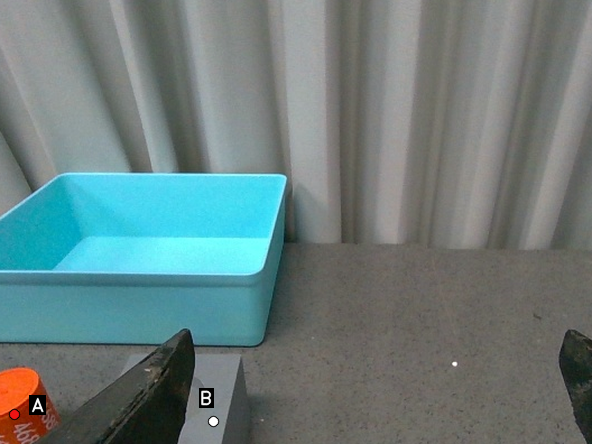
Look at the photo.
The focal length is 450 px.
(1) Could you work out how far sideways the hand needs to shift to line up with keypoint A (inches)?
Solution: 9.0 left
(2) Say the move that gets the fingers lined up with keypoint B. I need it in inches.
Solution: 3.5 left / 7.3 down
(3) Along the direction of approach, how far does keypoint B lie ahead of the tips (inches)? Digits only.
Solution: 4.8
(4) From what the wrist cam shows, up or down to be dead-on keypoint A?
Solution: down
